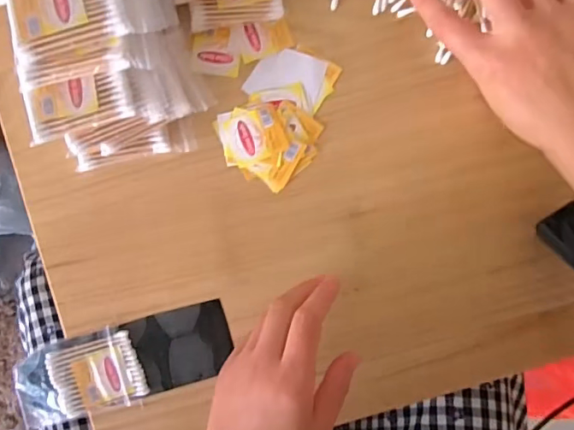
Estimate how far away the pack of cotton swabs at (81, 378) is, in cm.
39.5
